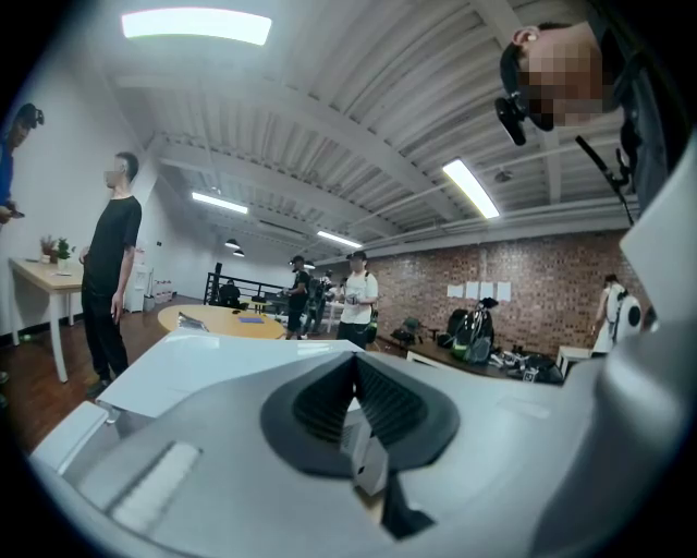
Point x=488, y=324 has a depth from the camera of 0.93 metres.
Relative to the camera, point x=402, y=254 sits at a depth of 3.89 metres.
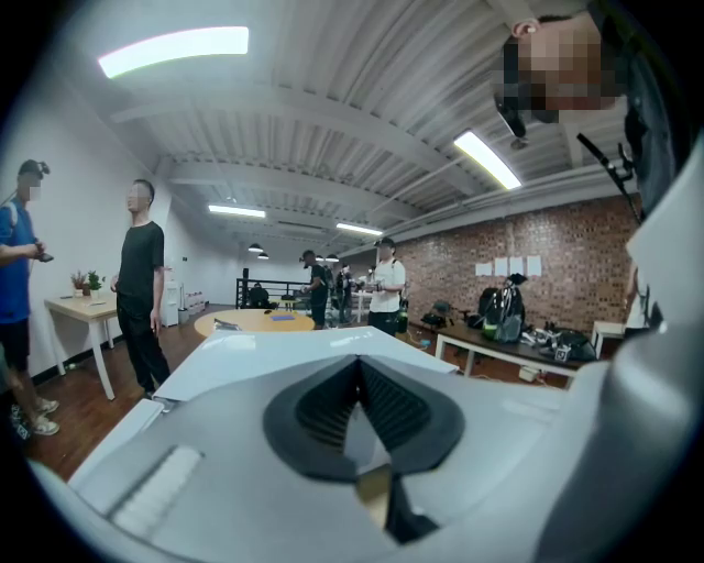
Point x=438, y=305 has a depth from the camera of 3.05 metres.
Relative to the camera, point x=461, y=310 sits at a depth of 2.59 metres.
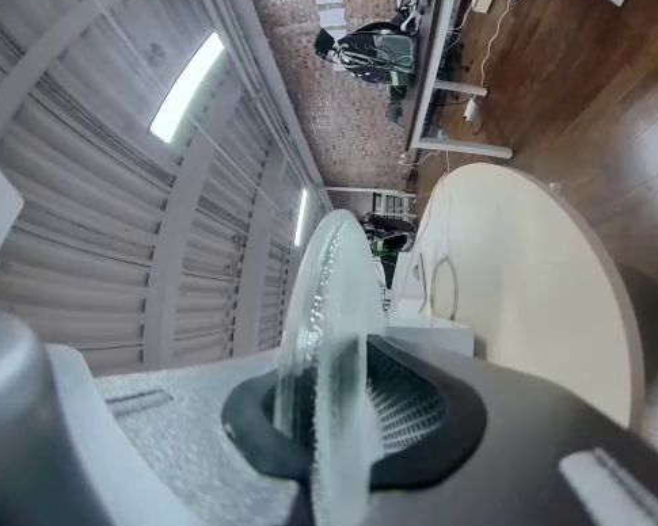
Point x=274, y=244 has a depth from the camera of 4.09 metres.
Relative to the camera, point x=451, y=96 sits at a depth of 1.58 metres.
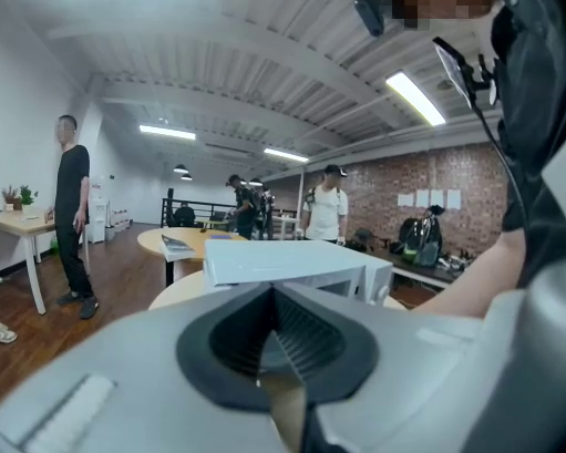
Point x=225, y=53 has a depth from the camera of 1.27 metres.
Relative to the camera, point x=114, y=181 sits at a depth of 2.59 metres.
